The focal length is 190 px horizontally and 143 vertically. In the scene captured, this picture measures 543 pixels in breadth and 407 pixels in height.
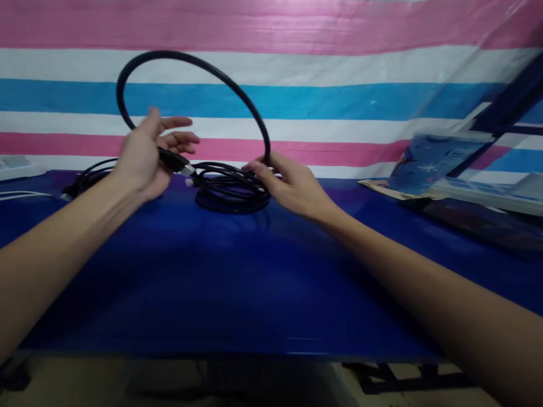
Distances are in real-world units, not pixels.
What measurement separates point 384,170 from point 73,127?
0.795 meters

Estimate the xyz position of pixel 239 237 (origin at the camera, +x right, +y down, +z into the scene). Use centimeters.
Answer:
(-5.6, 7.9, 32.0)

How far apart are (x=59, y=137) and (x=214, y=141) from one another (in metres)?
0.372

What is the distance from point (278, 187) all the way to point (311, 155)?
29.8 cm

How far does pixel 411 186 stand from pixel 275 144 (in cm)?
29.7

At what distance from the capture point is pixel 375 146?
47.9 cm

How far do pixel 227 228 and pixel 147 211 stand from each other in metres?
0.161

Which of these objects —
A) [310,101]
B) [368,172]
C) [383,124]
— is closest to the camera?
[310,101]

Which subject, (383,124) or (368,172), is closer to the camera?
(383,124)

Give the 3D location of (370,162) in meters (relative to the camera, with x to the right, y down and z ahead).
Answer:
(0.232, -0.135, 0.521)

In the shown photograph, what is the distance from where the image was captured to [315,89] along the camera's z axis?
0.379 m

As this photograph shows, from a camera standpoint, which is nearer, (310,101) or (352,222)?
(352,222)

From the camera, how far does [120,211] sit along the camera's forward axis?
140 mm

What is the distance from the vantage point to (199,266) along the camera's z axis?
29.5 centimetres

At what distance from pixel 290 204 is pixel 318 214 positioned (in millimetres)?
30

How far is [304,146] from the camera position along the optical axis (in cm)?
44.4

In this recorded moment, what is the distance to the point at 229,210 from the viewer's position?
32.2 cm

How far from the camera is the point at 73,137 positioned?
0.337 metres

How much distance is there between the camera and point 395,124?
0.459 m

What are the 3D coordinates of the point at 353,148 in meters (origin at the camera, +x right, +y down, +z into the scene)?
(0.177, -0.165, 0.469)

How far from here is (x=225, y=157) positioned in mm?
514

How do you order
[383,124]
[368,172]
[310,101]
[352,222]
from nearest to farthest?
[352,222] → [310,101] → [383,124] → [368,172]
